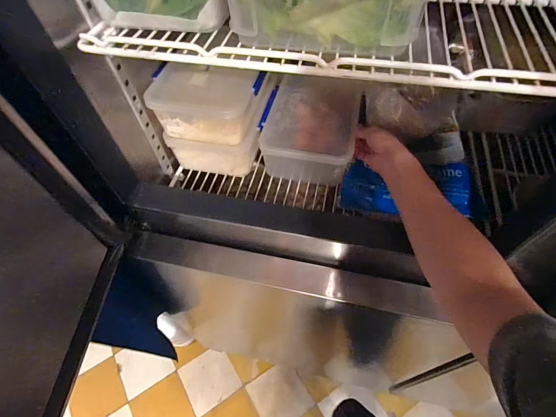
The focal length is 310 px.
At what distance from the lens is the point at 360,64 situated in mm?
307

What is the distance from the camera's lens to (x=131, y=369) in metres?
1.27

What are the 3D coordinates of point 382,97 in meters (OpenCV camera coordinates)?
(0.182, -0.194, 0.547)

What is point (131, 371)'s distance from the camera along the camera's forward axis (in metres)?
1.27

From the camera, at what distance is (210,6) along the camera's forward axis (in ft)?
1.09

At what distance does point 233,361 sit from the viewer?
4.191 ft

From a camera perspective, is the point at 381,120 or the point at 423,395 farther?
the point at 423,395

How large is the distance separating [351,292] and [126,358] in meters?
0.97

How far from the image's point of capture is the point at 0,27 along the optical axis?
0.29 m

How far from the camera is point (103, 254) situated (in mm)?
429

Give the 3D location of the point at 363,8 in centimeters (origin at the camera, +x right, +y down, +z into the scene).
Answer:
(7.8, -18.3, 28.7)

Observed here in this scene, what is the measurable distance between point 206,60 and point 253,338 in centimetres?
124.1

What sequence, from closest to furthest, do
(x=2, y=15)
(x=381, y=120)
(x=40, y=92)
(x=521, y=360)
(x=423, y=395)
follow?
(x=521, y=360) → (x=2, y=15) → (x=40, y=92) → (x=381, y=120) → (x=423, y=395)

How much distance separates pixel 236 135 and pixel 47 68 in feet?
0.84

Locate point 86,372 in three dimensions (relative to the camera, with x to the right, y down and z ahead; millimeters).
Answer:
(-762, 653, 1252)

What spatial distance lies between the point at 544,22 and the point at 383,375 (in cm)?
117.7

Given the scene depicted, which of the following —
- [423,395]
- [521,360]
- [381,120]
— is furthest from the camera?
[423,395]

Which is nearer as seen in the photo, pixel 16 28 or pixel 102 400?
pixel 16 28

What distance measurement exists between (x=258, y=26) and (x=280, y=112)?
25.9cm

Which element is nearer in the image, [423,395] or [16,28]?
[16,28]

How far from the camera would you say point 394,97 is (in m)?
0.54

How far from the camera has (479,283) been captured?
308 millimetres

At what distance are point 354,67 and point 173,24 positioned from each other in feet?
0.68
